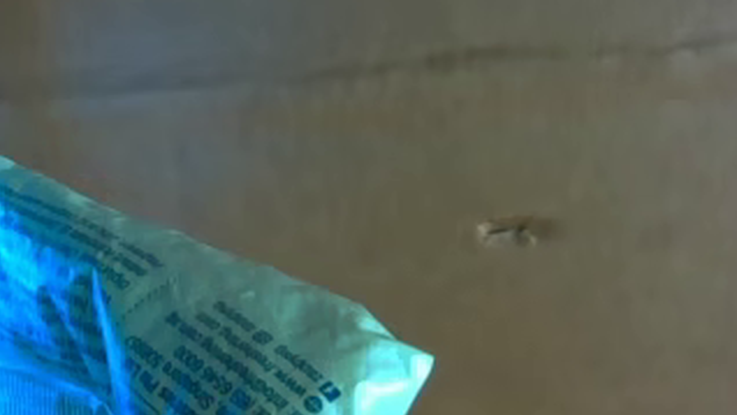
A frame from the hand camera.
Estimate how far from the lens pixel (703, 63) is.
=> roughly 188 millimetres
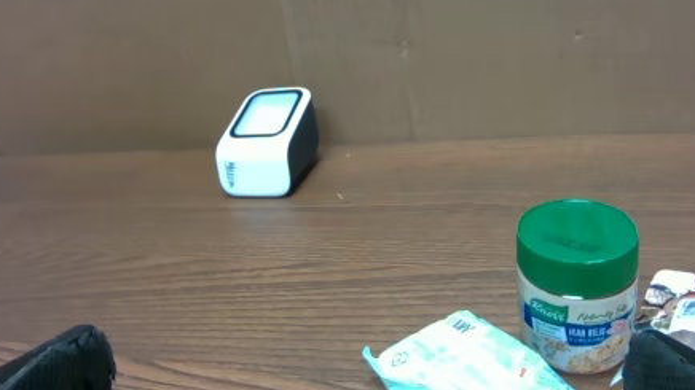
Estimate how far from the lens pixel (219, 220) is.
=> roughly 555 millimetres
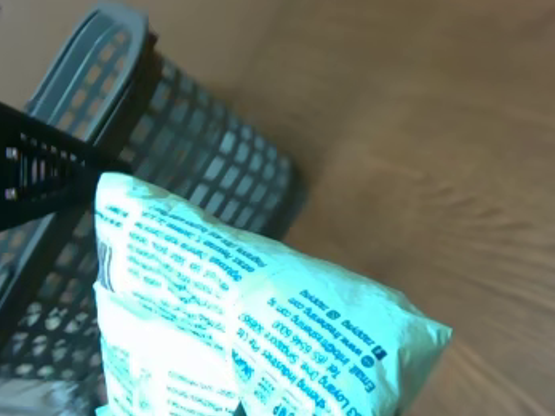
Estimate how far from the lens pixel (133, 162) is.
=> roughly 521 millimetres
